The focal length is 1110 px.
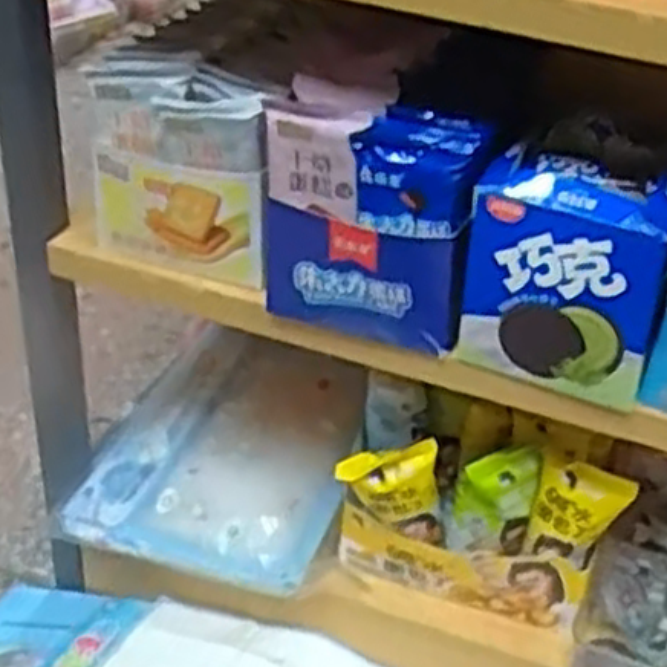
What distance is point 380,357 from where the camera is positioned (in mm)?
727

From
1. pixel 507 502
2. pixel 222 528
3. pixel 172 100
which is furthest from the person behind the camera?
pixel 222 528

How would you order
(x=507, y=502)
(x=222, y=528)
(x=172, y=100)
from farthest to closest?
1. (x=222, y=528)
2. (x=507, y=502)
3. (x=172, y=100)

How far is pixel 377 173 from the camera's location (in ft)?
2.11

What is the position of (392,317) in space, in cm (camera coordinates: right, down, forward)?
(3.8, -1.1, 70.6)

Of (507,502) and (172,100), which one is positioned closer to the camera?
(172,100)

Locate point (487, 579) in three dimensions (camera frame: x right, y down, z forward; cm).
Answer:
(11.5, 18.1, 83.3)

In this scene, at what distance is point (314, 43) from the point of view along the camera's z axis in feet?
2.46

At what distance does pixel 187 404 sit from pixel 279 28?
1.190 feet

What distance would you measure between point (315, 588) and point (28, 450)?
42.8 cm

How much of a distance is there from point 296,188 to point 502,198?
0.429 ft

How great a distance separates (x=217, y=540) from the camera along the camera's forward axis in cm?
89.5

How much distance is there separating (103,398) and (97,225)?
0.52 m

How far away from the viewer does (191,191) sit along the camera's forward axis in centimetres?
72.8

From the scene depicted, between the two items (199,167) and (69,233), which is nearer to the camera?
(199,167)

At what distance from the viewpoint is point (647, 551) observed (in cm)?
88.1

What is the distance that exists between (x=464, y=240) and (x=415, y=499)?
0.23 m

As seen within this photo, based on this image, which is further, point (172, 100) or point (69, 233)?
point (69, 233)

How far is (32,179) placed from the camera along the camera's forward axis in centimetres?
83.2

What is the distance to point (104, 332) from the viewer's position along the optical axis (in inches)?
53.24

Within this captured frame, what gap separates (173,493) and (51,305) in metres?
0.19

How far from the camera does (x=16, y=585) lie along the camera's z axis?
3.368 feet

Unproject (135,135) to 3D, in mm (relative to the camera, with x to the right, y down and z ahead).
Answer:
(-129, -130, 732)
